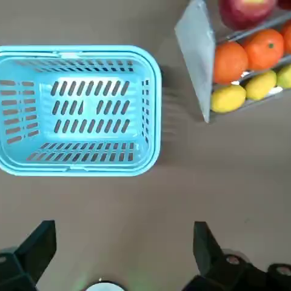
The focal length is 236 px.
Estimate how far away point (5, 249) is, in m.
0.689
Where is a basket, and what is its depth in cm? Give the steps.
Location: (68, 51)
Opposite edges: (72, 45), (72, 176)
Span in pixels = 176 − 45 = 131 px
Actual span ≈ 23.3 cm
Depth = focal length × actual span ÷ span in pixels = 236 × 23.3 ÷ 131 = 42.0 cm
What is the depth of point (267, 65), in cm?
43.4
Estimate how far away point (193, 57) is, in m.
0.488
